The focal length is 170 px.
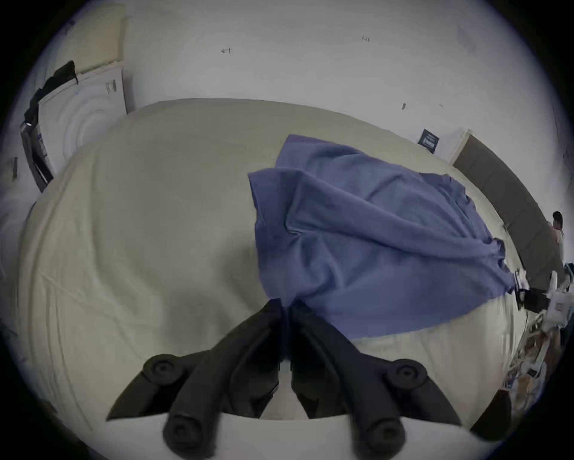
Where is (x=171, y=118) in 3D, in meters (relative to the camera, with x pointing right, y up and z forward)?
(-0.349, 0.337, 0.357)

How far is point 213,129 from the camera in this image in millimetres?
297

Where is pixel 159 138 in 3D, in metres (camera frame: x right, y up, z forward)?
(-0.271, 0.195, 0.257)

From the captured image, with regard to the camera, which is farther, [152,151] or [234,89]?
[234,89]

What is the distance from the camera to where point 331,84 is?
0.611m

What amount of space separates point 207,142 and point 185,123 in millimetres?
178

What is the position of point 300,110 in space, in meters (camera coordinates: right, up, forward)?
(0.049, 0.460, 0.547)

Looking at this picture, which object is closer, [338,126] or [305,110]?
[338,126]

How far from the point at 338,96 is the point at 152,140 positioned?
83.9 cm

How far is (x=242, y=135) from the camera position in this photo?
0.286m

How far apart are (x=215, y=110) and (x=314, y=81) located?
0.532m

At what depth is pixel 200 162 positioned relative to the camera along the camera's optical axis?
209mm

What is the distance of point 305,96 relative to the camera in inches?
26.32

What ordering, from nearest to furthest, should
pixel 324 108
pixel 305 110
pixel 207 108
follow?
pixel 207 108 < pixel 305 110 < pixel 324 108

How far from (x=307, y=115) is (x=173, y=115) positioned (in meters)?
0.460

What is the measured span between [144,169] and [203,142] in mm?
114

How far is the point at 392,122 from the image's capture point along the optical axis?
726mm

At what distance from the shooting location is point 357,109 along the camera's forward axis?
0.703 metres

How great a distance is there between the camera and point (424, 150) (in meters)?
0.666

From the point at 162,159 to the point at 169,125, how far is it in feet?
0.703

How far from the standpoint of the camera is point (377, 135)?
1.745 ft

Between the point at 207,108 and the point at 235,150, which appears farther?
the point at 207,108

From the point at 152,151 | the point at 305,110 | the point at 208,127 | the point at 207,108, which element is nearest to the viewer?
the point at 152,151
